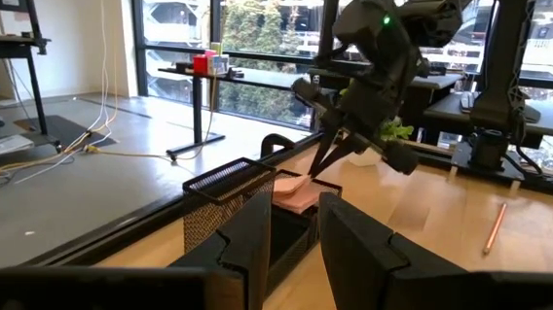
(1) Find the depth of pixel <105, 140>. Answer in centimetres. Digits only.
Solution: 307.2
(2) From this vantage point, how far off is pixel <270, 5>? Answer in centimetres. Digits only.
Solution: 342.0
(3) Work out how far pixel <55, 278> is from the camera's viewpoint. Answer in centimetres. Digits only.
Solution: 3.4
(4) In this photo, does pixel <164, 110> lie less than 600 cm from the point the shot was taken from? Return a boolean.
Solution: True
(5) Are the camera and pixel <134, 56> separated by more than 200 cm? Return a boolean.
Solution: True
